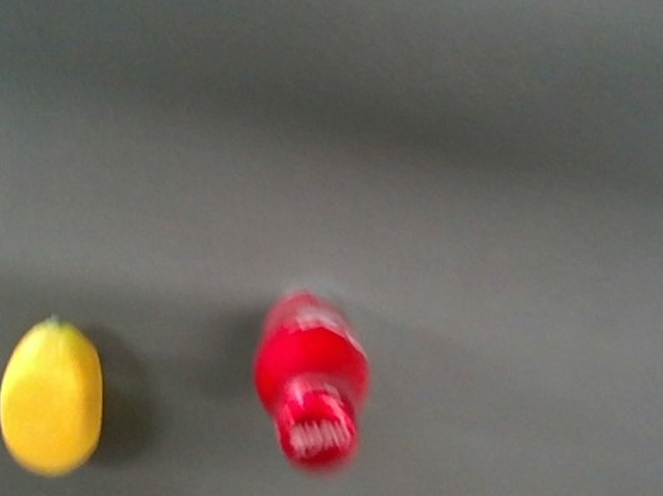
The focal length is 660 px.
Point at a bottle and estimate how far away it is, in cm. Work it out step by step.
Pixel: (311, 360)
Endpoints: (254, 380), (367, 380)
Size in pixels = 367 − 254 = 113 px
Real size ≈ 4.9 cm
Depth = focal length × real size / size in pixels = 660 × 4.9 / 113 = 28.6 cm
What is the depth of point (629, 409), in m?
0.424
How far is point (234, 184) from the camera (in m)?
0.384
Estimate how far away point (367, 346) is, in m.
0.402
